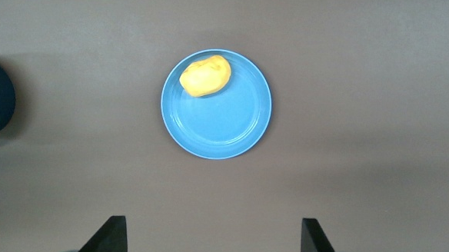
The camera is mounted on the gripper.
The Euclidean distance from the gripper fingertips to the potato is thirty-six centimetres.
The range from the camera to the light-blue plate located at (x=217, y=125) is fifty-six centimetres.
